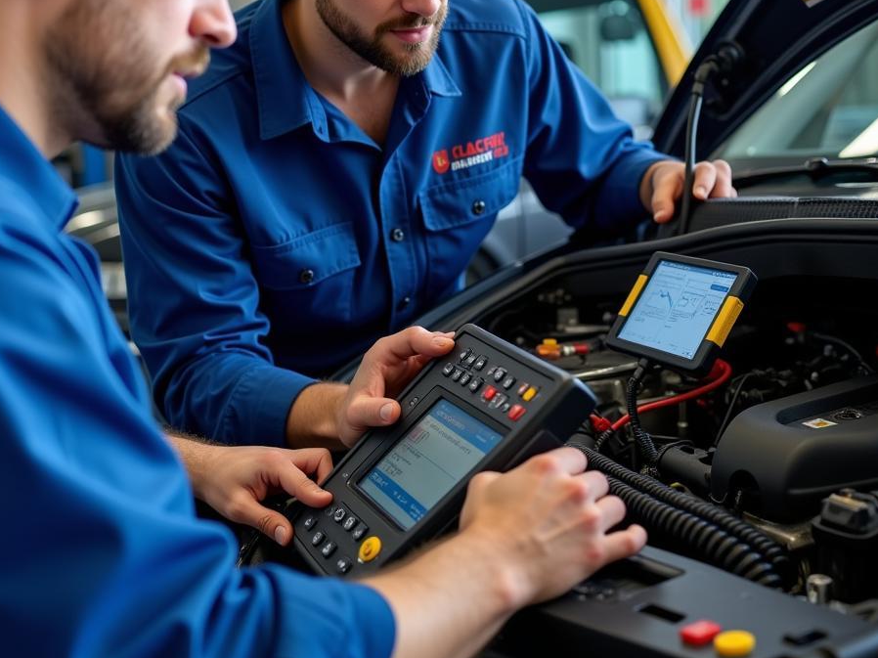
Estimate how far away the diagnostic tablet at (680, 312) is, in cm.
127.4
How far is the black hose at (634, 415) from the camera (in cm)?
126.5
